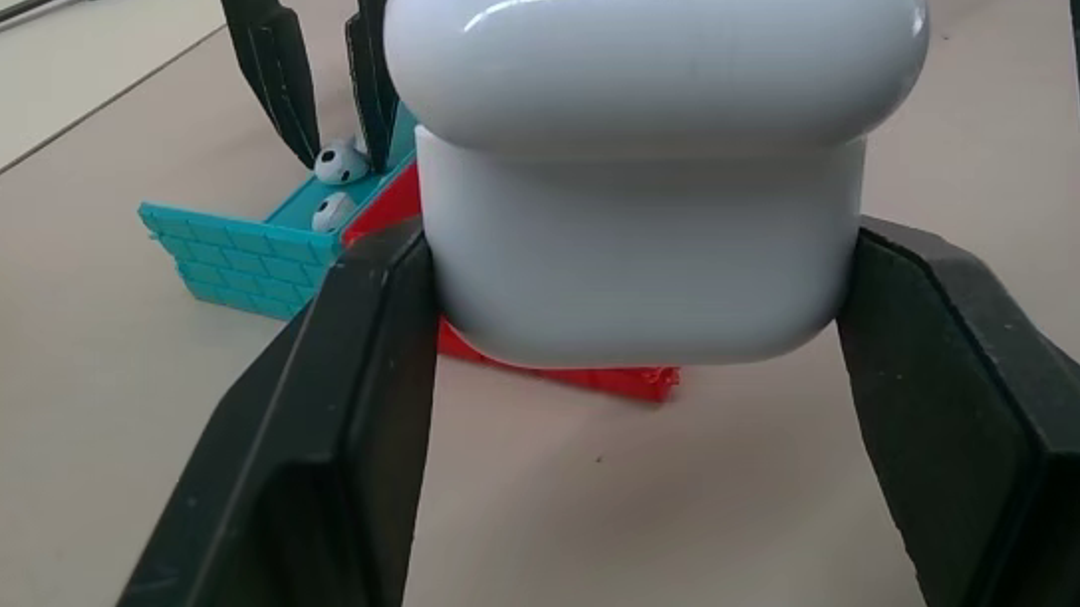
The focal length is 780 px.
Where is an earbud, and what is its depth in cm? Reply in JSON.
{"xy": [342, 165], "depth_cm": 23.9}
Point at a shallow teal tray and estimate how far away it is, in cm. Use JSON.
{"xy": [263, 266], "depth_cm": 19.6}
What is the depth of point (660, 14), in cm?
6.7
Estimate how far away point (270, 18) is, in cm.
22.1
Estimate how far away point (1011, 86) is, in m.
0.22
